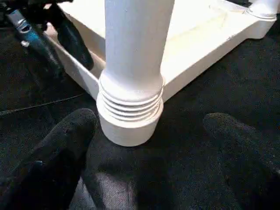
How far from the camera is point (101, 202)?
0.144m

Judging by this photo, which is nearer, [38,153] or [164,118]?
[38,153]

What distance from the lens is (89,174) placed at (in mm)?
157

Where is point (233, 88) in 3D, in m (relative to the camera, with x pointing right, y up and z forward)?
(0.136, 0.026, 0.252)

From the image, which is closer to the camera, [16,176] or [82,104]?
[16,176]

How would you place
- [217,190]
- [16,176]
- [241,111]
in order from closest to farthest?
[16,176]
[217,190]
[241,111]

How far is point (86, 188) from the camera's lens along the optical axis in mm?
150

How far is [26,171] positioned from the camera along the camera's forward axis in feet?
0.201

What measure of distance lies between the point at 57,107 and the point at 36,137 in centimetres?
4.2

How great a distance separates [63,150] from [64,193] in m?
0.019

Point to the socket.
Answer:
[129,118]

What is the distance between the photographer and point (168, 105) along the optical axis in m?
0.221

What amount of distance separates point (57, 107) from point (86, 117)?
4.87 inches

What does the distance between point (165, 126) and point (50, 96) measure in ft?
0.472

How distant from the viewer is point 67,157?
3.05 inches

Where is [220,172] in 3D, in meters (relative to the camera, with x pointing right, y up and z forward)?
(0.079, -0.066, 0.171)

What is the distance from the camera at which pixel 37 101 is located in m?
0.204

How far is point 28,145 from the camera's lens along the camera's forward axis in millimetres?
166
